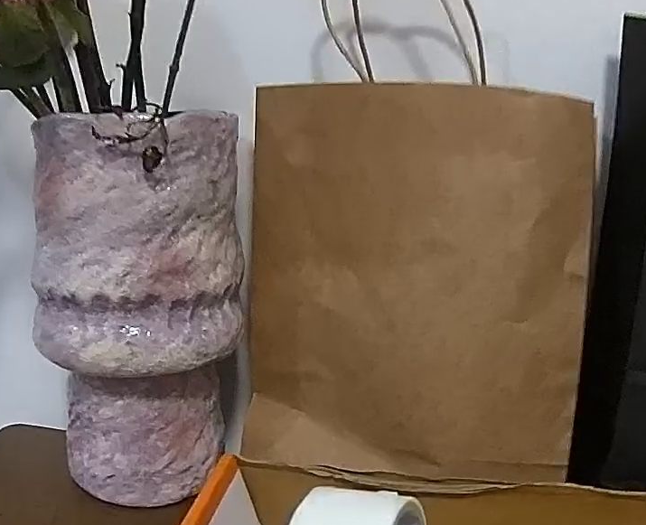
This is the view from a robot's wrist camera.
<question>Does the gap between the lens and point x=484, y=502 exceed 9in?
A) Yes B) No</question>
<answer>A)</answer>
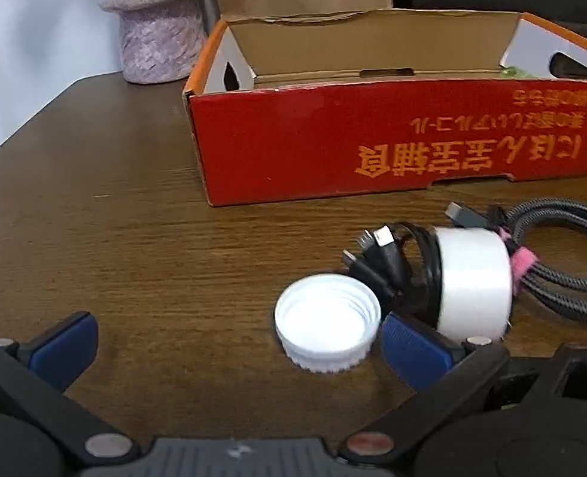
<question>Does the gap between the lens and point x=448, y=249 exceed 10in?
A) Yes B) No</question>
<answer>B)</answer>
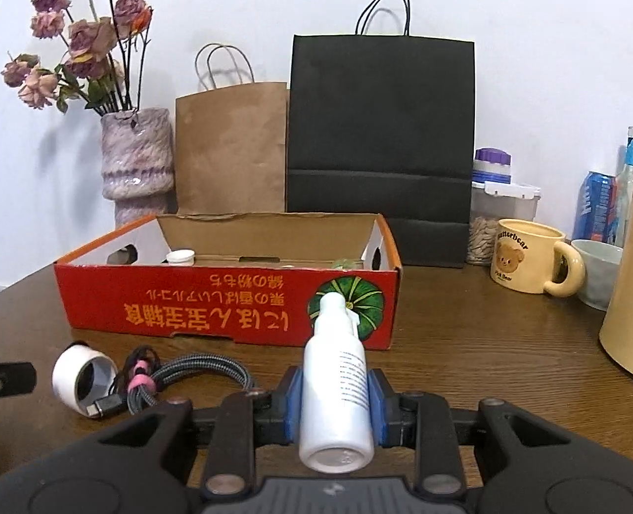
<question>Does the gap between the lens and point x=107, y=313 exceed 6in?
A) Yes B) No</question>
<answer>A)</answer>
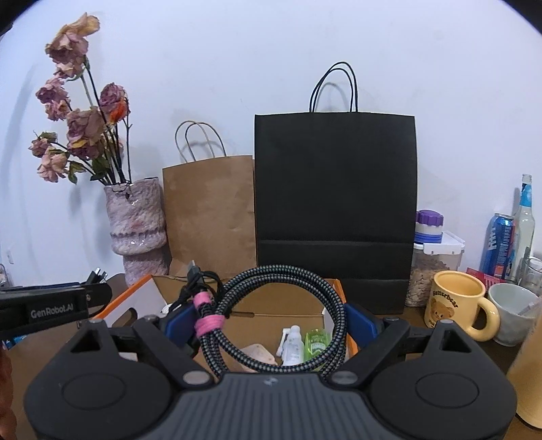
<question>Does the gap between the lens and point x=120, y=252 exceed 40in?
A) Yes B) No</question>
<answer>B)</answer>
